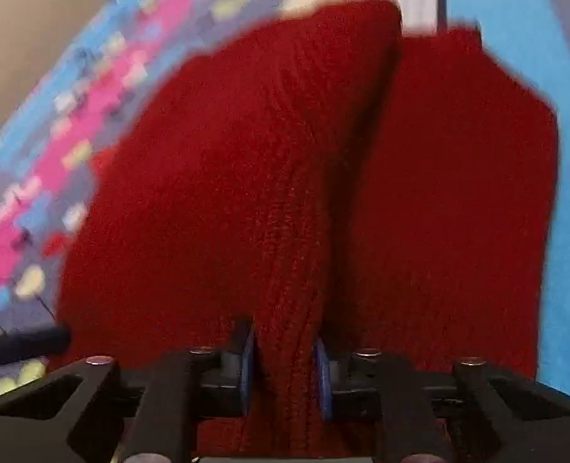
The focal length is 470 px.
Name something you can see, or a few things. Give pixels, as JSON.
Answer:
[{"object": "garment", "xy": [291, 150]}]

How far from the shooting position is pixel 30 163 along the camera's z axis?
1.982ft

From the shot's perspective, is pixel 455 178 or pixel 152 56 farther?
pixel 152 56

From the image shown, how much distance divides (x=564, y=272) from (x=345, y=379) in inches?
6.87

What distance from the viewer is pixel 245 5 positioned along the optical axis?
617mm

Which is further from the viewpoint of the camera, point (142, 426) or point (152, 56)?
point (152, 56)

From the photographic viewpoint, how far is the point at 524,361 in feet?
0.57

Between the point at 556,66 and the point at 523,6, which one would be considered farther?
the point at 523,6

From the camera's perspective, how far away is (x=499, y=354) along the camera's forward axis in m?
0.17

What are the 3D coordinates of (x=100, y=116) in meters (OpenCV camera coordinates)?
(-0.250, -0.155, 0.590)

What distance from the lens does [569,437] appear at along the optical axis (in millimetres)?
58

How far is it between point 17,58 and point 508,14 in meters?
1.88

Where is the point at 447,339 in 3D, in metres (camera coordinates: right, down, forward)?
(0.063, 0.043, 0.173)

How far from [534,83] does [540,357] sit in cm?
20.8

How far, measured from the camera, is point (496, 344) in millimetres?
171

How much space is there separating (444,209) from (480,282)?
39mm

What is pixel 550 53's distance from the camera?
1.010ft

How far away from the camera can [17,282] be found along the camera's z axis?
426mm
